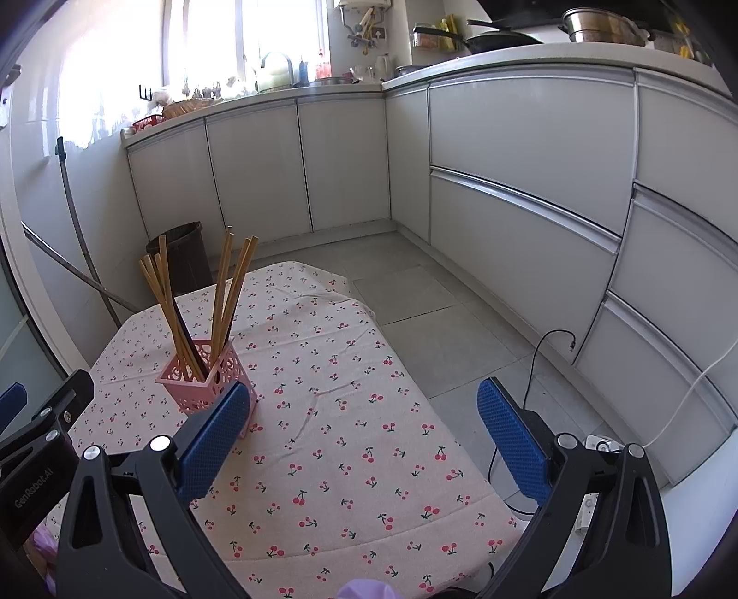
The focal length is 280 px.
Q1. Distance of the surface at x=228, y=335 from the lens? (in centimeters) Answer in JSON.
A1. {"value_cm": 27.6}

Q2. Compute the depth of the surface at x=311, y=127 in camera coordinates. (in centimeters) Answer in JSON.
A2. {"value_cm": 104.3}

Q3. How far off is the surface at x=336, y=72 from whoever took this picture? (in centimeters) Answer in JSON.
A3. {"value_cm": 130.3}

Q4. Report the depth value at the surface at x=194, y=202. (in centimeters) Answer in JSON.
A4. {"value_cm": 103.9}

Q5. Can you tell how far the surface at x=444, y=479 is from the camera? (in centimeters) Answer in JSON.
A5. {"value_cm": 23.8}

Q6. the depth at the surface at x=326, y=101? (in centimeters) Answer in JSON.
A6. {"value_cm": 99.3}

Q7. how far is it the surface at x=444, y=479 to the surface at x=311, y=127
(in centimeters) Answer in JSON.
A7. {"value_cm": 127.7}

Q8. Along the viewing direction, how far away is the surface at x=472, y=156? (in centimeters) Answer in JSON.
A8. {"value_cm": 69.5}

